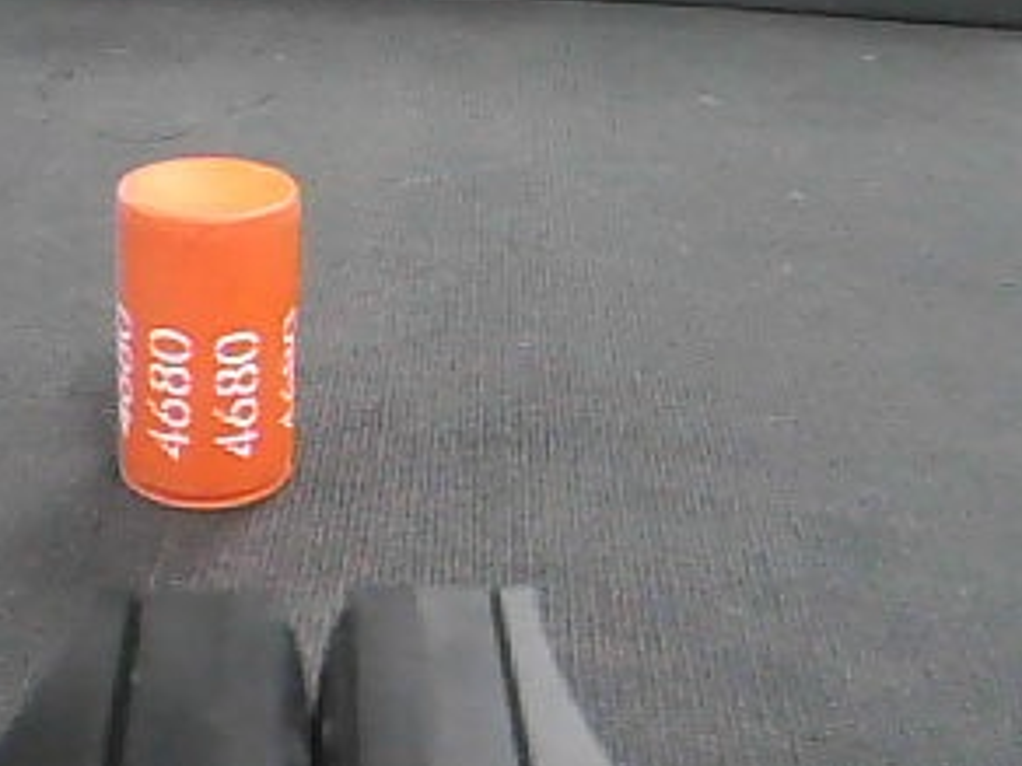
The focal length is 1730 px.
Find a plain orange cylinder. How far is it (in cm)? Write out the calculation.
Location: (208, 225)
Endpoints: (208, 159), (208, 508)
Apparent size = 508 - 159 = 349 px
Actual size ~ 8.8 cm
Distance = focal length * actual size / apparent size = 1730 * 8.8 / 349 = 43.6 cm
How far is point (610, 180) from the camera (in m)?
0.674
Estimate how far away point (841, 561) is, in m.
0.427
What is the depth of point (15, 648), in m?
0.379
